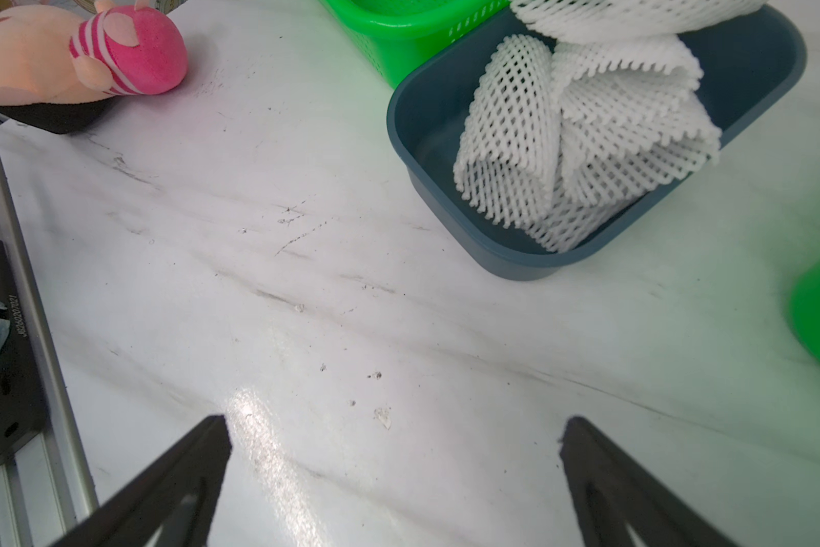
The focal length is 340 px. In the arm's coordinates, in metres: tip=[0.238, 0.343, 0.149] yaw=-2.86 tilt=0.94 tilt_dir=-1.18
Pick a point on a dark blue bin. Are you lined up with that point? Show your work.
Dark blue bin: at (749, 51)
Spot straight below the gripper: (427, 439)
Gap right in the picture ≈ 0.226 m
Gap up in the picture ≈ 0.217 m
Picture right, in the arm's axes = (cos(yaw), sin(yaw)) = (cos(-2.86), sin(-2.86)) = (-0.961, -0.278)
Picture up, in the arm's axes = (-sin(yaw), cos(yaw)) = (0.278, -0.961)
Move = gap right × picture right + gap up × picture up = 0.226 × (-0.961, -0.278) + 0.217 × (0.278, -0.961) = (-0.157, -0.271) m
Target = tip + move = (0.238, 0.343) + (-0.157, -0.271) = (0.081, 0.072) m
Length of the move = √((-0.157)² + (-0.271)²) = 0.313 m
Lined up (within 0.02 m)? 0.313 ≥ 0.02, so no
